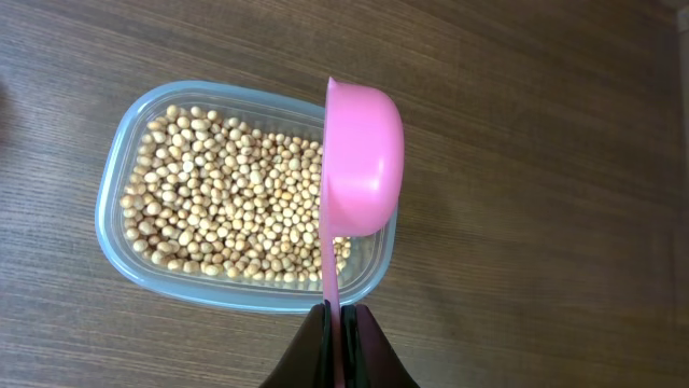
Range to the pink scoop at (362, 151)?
roughly 4.8 inches
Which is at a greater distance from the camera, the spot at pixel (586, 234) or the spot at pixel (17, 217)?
the spot at pixel (586, 234)
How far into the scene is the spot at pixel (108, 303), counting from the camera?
roughly 8.9 inches
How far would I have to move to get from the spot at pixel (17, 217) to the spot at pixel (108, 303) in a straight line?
roughly 3.1 inches
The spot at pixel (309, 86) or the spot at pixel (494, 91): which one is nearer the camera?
the spot at pixel (309, 86)
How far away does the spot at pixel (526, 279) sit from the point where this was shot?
roughly 12.5 inches
